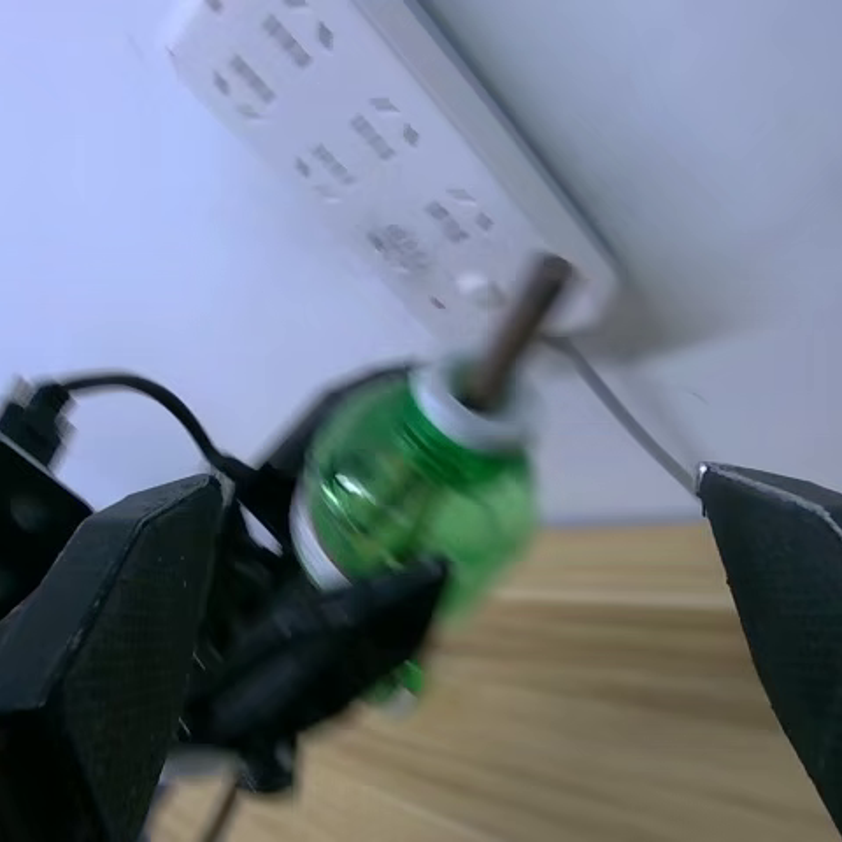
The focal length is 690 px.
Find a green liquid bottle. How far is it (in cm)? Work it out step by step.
Location: (413, 474)
Endpoints: (311, 452), (533, 512)
Apparent size = √((533 − 311)² + (512 − 452)²) = 230 px
Real size ≈ 4.5 cm
Distance = focal length × real size / apparent size = 690 × 4.5 / 230 = 13.5 cm
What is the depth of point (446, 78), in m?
0.215
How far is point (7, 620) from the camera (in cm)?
6.6
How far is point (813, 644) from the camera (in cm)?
7.6
